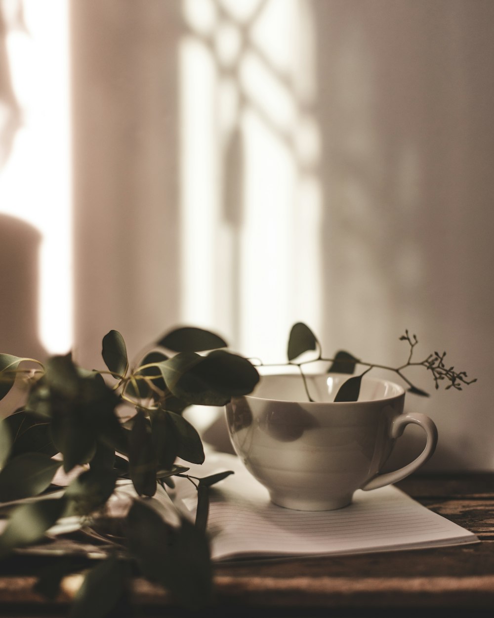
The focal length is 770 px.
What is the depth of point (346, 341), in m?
0.579
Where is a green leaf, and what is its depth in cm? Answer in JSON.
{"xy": [170, 555], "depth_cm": 37.0}
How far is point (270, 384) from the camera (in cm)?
53.5
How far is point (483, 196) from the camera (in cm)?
57.3
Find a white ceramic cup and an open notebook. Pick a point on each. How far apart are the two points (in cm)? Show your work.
White ceramic cup: pixel (322, 438), depth: about 43.8 cm
Open notebook: pixel (311, 529), depth: about 43.7 cm
Offset across the image: about 5.2 cm
Depth offset = 43.8 - 43.7 = 0.1 cm
Total distance = sqrt(offset across the image^2 + depth offset^2) = sqrt(5.2^2 + 0.1^2) = 5.2 cm
